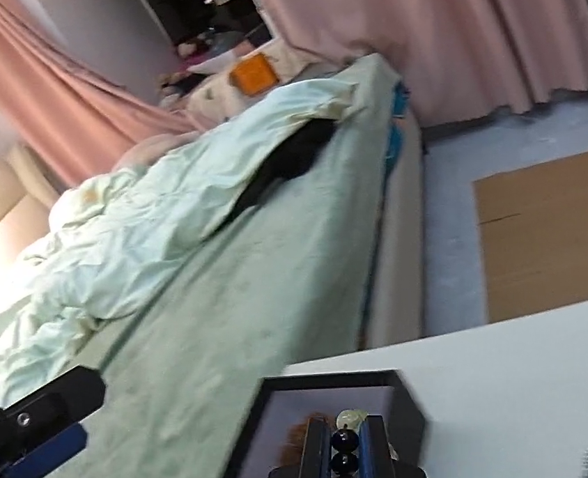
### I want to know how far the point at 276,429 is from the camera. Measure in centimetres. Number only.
27.4

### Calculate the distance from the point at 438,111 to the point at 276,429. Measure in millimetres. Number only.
1501

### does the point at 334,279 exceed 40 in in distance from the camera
no

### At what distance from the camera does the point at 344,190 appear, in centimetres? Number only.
67.3

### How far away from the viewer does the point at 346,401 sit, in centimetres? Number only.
25.4

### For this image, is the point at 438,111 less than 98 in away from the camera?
yes

